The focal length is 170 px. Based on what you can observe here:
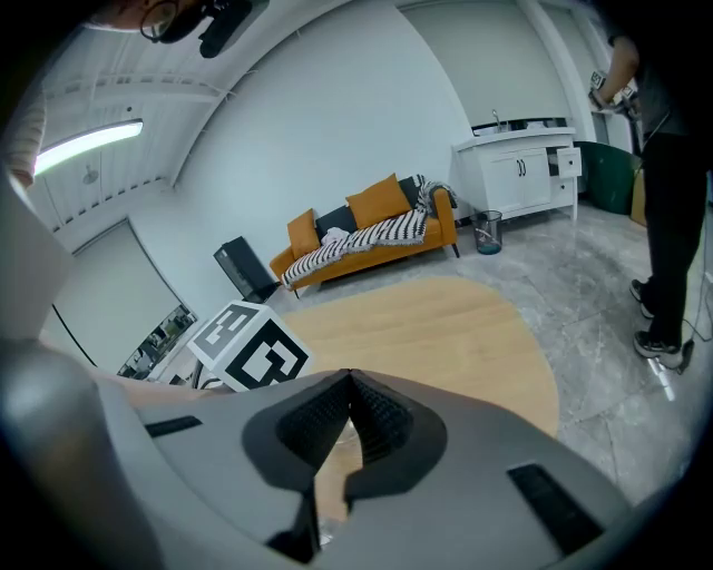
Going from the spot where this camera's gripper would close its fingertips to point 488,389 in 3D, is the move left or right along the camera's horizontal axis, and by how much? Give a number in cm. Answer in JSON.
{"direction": "right", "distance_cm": 19.5}

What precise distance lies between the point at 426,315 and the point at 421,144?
169.1 cm

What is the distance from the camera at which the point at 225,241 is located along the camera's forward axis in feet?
7.844

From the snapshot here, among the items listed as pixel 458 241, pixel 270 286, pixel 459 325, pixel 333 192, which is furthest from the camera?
pixel 270 286

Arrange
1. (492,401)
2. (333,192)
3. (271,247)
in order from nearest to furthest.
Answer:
(492,401) → (333,192) → (271,247)

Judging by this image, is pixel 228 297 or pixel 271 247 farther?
pixel 228 297

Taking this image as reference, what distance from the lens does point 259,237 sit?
221.9 centimetres

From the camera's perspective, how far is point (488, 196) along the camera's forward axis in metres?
0.947

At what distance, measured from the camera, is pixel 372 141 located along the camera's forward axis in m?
1.280

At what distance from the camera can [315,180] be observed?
161.3cm

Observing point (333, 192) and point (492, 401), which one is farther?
point (333, 192)

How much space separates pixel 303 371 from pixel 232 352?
6.2cm

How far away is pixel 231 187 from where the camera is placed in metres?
1.813

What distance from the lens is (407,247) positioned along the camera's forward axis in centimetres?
116.8

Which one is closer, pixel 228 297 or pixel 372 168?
pixel 372 168

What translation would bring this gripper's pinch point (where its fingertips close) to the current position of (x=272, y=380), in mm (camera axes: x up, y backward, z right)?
(-15, -5, -53)

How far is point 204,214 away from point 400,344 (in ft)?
11.256

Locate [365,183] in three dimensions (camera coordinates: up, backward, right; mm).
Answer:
(1068, -1528, 140)

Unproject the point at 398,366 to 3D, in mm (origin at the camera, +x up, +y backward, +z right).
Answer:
(-136, -275, 81)

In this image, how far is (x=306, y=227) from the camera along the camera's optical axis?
177.4cm

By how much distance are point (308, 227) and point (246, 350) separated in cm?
186.7

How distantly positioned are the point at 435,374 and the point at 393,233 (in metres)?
1.076

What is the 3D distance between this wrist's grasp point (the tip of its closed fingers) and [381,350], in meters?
0.234

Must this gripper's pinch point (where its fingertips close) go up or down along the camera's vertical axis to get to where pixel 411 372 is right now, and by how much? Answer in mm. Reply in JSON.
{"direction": "down", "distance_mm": 86}

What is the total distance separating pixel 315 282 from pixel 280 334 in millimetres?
1485

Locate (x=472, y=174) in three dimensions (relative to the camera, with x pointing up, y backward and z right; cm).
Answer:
(91.2, -101.2, 95.5)

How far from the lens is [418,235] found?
1.068 m
